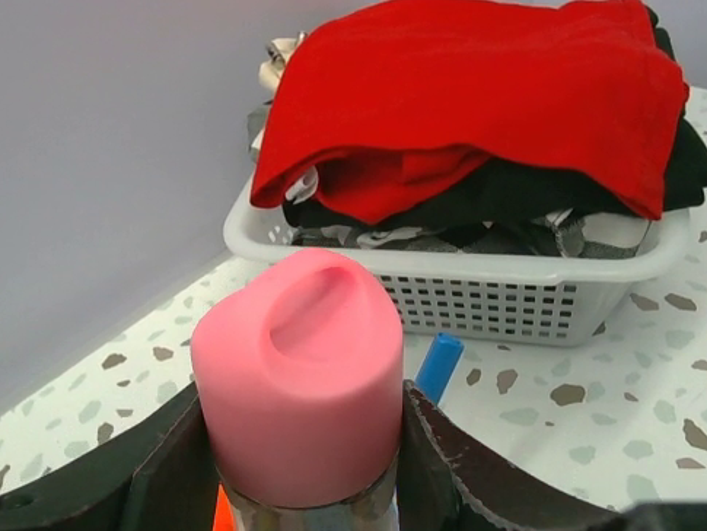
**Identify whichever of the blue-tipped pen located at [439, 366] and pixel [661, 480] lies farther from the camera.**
Pixel [661, 480], it's more distant.

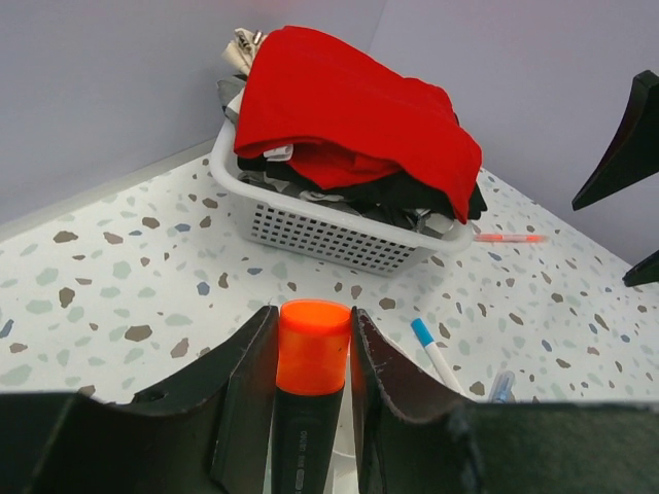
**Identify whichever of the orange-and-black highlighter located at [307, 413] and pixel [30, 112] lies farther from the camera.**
Pixel [30, 112], it's more distant.

